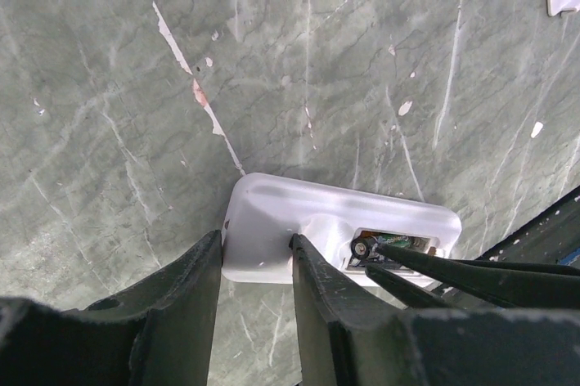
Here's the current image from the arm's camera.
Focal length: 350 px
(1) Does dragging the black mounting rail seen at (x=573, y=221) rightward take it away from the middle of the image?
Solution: yes
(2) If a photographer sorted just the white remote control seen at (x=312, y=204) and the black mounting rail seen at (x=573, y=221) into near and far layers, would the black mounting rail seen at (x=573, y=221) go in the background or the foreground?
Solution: the background
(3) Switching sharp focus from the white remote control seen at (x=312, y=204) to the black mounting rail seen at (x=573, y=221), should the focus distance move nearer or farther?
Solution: farther
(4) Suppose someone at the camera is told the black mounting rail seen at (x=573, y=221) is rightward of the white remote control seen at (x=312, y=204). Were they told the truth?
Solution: yes
